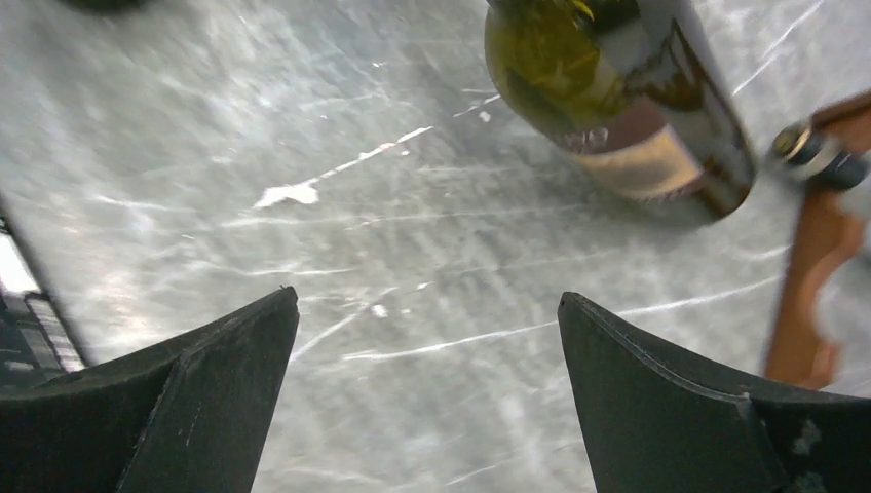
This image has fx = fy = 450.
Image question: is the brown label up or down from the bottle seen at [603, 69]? Down.
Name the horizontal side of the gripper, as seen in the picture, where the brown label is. Right.
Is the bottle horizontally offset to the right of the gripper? Yes.
